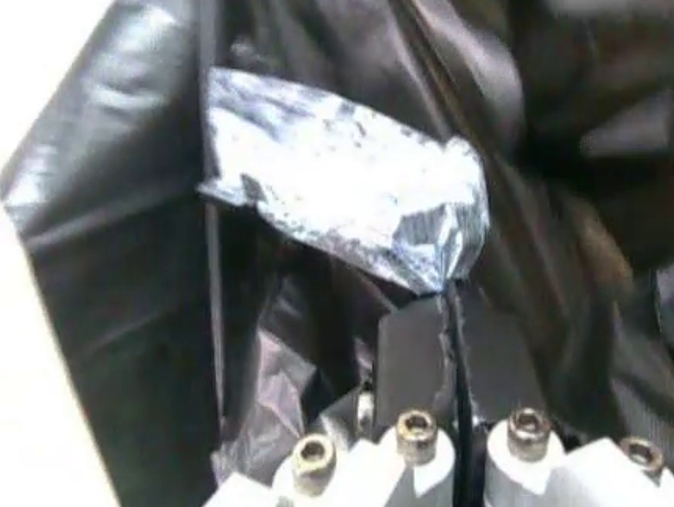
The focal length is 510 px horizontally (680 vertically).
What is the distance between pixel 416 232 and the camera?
0.137 metres

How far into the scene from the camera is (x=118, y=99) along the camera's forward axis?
0.200 meters

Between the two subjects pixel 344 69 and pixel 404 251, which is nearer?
pixel 404 251

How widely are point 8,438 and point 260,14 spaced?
0.550ft

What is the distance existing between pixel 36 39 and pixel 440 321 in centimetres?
21.2

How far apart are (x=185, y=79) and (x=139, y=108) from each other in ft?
0.065

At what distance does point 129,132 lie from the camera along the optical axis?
0.662 feet

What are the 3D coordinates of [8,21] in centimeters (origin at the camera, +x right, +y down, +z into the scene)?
(-13.8, -7.3, 23.6)

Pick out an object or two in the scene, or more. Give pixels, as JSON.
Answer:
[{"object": "black film", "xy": [116, 310]}]

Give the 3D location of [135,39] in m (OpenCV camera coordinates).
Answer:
(-0.075, -0.060, 0.205)

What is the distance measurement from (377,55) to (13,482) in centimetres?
20.1

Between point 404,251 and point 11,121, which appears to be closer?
point 404,251

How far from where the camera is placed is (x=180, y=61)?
0.693 ft

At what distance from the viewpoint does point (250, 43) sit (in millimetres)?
223

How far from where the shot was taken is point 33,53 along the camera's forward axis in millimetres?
239

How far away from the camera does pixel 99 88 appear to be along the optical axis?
7.79 inches

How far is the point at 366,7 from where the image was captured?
221 mm
